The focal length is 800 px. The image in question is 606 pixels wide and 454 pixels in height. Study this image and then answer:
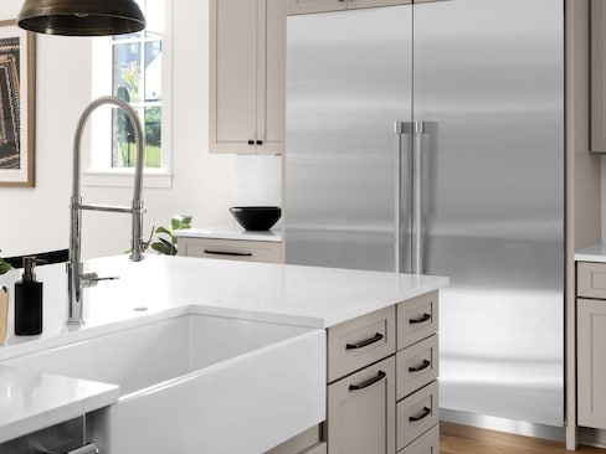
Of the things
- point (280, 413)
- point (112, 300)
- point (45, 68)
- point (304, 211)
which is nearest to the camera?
point (280, 413)

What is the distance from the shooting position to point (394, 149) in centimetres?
390

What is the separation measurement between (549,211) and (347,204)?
101 centimetres

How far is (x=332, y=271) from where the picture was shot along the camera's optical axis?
9.11 feet

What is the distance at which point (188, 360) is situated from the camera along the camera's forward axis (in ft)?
7.04

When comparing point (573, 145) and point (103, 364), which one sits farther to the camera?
point (573, 145)

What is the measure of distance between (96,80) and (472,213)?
3.36m

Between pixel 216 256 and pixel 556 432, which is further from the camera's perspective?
pixel 216 256

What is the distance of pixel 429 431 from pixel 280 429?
957mm

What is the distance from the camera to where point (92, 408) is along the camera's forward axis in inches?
50.1

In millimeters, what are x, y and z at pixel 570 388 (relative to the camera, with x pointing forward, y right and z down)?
(3604, 1205, 729)

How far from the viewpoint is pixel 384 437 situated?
7.48 ft

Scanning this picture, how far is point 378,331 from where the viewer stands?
2.23 meters

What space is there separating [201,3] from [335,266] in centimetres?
225

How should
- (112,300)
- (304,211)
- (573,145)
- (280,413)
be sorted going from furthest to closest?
(304,211)
(573,145)
(112,300)
(280,413)

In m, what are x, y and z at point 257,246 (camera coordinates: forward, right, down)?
(4.42, -0.25, 0.11)

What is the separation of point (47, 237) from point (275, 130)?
8.46 feet

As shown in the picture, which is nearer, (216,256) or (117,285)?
(117,285)

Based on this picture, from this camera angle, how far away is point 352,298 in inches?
86.6

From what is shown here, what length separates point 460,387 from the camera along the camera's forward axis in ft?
12.6

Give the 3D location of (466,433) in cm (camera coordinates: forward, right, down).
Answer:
(382, 78, 99)

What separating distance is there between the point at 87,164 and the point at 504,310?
11.3 feet

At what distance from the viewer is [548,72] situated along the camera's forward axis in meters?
3.55
